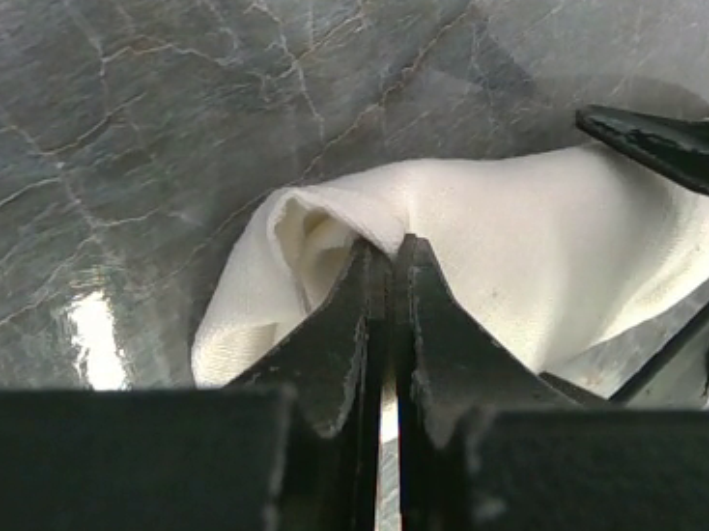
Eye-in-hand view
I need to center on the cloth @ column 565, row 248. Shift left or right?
Right.
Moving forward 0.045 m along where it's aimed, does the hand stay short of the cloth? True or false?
False.
